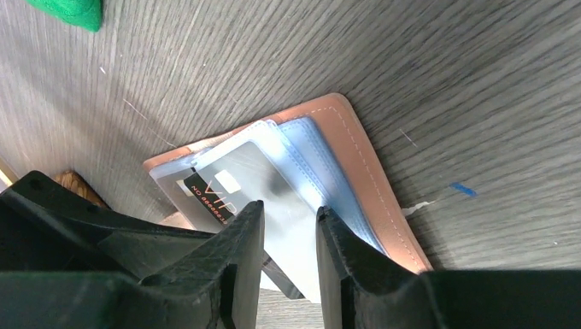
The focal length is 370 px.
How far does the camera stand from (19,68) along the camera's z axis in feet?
0.844

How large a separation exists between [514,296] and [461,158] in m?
0.079

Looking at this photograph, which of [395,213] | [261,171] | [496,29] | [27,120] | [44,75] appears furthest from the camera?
[27,120]

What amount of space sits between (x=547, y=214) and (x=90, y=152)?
0.960 feet

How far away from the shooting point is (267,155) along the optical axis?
141mm

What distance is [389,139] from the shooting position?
0.377 feet

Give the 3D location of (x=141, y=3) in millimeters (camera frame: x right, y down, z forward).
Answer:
(-57, -61, 141)

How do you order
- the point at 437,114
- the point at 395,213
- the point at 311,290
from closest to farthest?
the point at 437,114 → the point at 395,213 → the point at 311,290

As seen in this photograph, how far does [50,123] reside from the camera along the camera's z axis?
29.4 centimetres

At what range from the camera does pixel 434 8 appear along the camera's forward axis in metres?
0.084

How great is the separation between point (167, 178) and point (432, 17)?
0.163 m

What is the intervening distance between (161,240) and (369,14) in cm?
15.7

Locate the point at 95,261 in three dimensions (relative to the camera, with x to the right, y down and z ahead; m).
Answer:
(-0.109, 0.054, 0.207)

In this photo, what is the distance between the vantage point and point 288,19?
0.108 metres

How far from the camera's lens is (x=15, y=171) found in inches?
19.90

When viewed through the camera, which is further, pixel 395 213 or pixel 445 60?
pixel 395 213

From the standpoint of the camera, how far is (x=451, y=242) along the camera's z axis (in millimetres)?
128

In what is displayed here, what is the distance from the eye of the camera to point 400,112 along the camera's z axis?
10.7 cm

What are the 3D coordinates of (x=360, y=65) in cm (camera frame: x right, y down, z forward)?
(2.0, -2.8, 10.4)

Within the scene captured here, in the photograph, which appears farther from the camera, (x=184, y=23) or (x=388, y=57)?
(x=184, y=23)

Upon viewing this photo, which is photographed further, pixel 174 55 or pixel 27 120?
pixel 27 120

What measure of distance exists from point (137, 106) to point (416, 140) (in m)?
0.147

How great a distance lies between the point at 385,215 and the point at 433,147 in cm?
3.2
